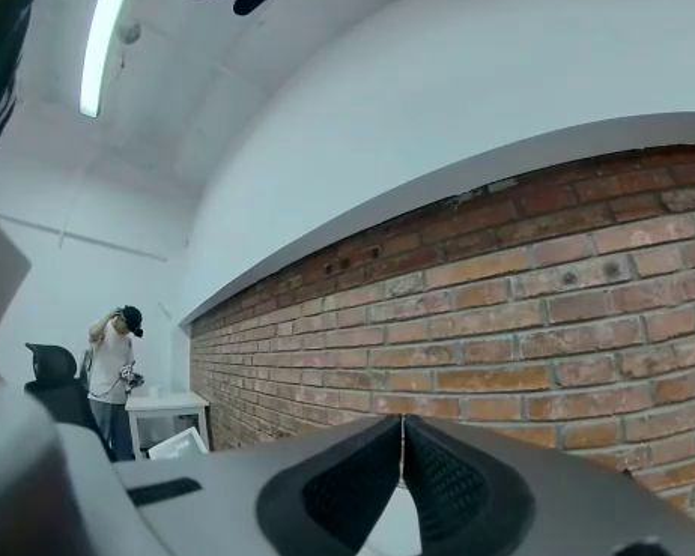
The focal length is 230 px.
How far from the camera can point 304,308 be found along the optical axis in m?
0.84

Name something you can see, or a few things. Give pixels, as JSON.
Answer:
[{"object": "person", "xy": [113, 371]}]

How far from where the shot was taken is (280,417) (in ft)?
2.70

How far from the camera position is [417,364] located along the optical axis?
1.573 ft

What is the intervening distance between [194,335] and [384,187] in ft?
8.09

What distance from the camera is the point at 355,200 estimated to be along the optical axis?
0.55 m

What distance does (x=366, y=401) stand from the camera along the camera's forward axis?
55.4 centimetres

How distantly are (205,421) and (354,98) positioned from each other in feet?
7.38

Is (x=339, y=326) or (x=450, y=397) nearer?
(x=450, y=397)

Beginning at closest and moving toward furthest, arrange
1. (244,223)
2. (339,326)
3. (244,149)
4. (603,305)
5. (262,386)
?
(603,305) < (339,326) < (262,386) < (244,223) < (244,149)

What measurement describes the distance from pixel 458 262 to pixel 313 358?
1.796 ft

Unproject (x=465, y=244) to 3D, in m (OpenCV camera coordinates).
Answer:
(0.263, -0.082, 0.468)

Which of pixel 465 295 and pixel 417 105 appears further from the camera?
pixel 417 105

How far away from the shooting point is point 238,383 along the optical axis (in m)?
1.17

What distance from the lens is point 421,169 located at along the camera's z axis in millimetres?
430

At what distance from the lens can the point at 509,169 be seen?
364mm

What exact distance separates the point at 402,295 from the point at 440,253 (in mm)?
140

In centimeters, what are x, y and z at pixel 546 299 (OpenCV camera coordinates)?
(36.7, 3.3, 32.0)
